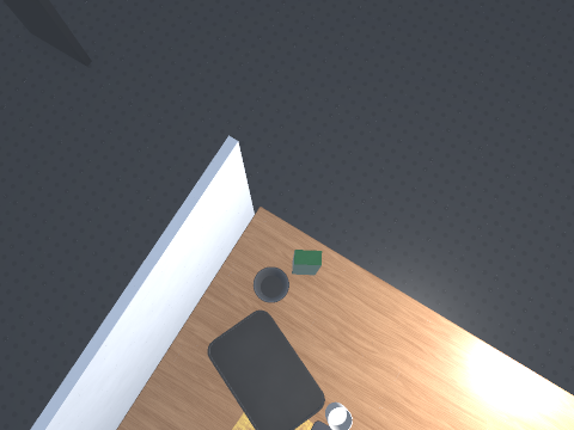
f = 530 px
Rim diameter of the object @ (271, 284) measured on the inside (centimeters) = 7.8 centimetres
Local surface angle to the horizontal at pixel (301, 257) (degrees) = 1 deg
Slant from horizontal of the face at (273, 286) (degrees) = 0 deg
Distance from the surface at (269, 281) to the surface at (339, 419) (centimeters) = 35.0 centimetres
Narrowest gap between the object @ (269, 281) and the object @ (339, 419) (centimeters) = 25.6 centimetres
